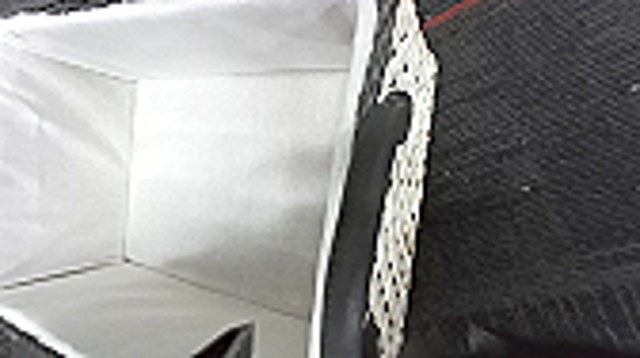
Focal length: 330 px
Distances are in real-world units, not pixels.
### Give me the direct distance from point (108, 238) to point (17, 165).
approx. 13.5cm

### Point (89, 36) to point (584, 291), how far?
approx. 42.8cm

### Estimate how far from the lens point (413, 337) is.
approx. 30.2cm

